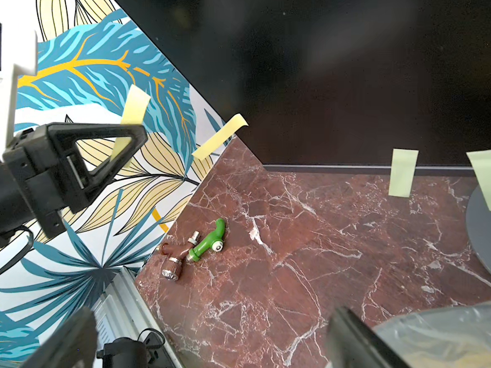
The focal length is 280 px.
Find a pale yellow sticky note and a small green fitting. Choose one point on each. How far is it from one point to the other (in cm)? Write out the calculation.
Pale yellow sticky note: pixel (486, 160), depth ≈ 23.3 cm
Small green fitting: pixel (213, 240), depth ≈ 58.4 cm
Difference in the image plane ≈ 27.2 cm
Depth difference = 58.4 - 23.3 = 35.1 cm
Straight-line distance = sqrt(difference in the image plane^2 + depth difference^2) = sqrt(27.2^2 + 35.1^2) = 44.4 cm
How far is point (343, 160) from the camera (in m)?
0.31
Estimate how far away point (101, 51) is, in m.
0.58
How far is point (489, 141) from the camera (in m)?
0.22
